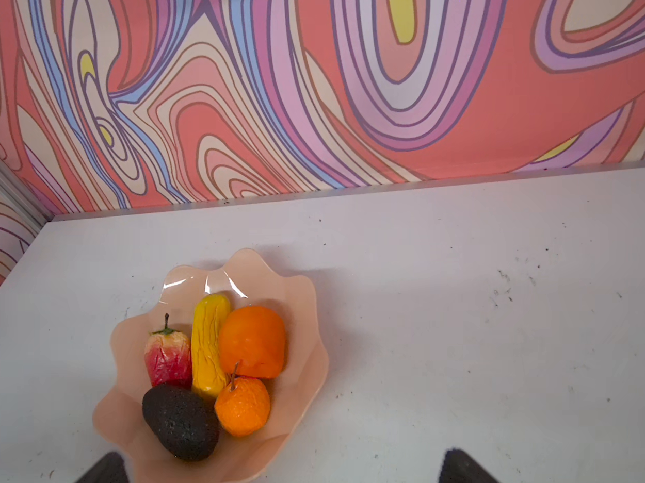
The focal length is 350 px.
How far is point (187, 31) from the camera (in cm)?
45.7
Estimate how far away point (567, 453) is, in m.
0.288
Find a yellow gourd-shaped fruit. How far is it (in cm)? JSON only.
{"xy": [213, 309], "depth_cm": 40.7}
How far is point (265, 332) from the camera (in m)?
0.352
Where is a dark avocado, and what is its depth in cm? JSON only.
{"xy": [182, 420], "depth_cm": 32.0}
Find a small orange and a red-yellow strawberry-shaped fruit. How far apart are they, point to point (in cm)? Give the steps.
Small orange: pixel (252, 334), depth ≈ 34.8 cm
Red-yellow strawberry-shaped fruit: pixel (169, 345), depth ≈ 38.3 cm
Gap in the image plane ≈ 9.5 cm
Depth gap = 38.3 − 34.8 = 3.5 cm
Total distance = √(gap in the image plane² + depth gap²) = √(9.5² + 3.5²) = 10.1 cm
